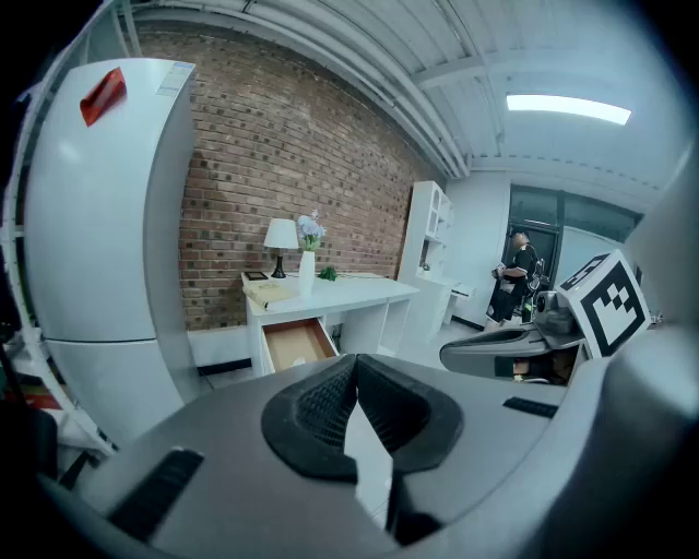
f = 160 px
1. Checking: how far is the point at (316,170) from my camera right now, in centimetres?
111
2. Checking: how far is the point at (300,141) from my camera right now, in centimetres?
96
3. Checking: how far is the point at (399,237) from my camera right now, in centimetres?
203
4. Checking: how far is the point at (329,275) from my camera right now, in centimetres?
115
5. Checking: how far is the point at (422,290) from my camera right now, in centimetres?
188
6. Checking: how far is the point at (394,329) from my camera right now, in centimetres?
145
